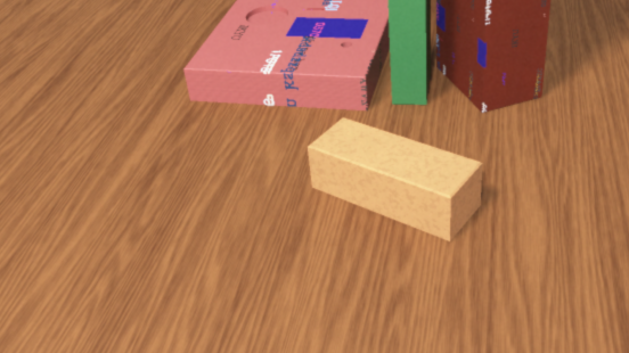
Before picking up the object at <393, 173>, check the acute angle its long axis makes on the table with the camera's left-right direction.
about 37°
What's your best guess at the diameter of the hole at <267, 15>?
about 27 mm
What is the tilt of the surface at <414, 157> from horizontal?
about 0°
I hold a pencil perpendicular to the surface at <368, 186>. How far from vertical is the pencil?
about 90°
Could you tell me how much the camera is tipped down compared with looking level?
about 37°
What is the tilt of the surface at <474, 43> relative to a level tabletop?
about 90°
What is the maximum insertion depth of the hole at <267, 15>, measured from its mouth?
about 3 mm
